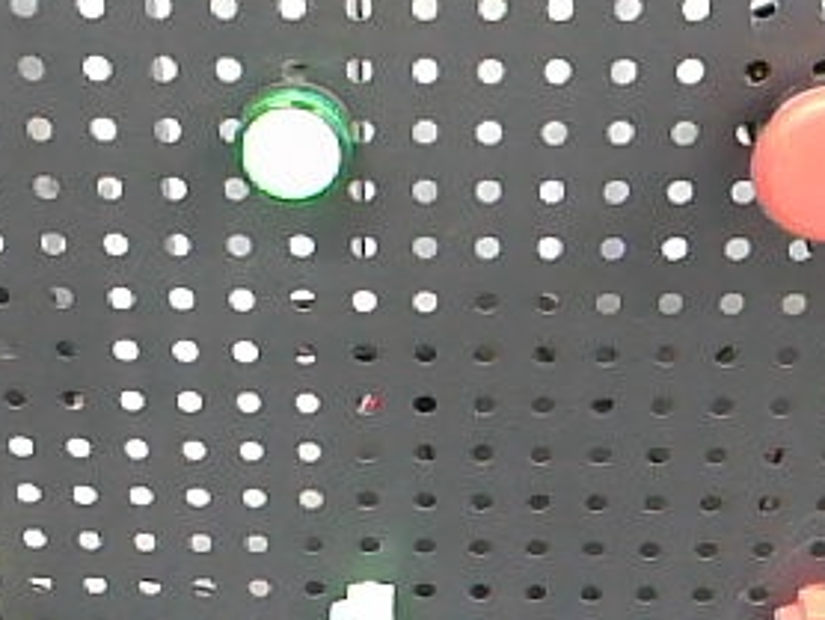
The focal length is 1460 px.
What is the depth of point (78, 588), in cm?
42.6
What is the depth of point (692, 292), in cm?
37.3
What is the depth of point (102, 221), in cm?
36.9
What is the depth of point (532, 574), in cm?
41.5
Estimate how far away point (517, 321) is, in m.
0.379
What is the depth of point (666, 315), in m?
0.377
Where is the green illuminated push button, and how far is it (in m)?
(295, 143), 0.346 m
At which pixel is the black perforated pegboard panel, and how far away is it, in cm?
(227, 265), 37.5 cm
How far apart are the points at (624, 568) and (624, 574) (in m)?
0.002
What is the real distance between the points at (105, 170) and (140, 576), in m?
0.127
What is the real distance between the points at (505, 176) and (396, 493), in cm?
10.0
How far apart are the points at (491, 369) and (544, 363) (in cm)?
1.4
